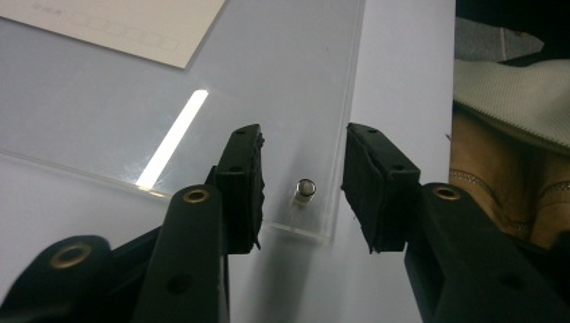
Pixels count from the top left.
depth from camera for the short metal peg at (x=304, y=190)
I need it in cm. Around 12.9 cm
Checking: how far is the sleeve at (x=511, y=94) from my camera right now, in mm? Around 224 mm
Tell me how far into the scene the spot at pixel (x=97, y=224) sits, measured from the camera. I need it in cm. Around 11.2 cm
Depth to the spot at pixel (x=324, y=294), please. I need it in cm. Around 11.1 cm
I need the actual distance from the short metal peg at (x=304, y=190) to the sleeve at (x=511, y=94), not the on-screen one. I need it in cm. Around 20.2 cm
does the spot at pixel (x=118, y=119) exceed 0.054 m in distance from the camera Yes
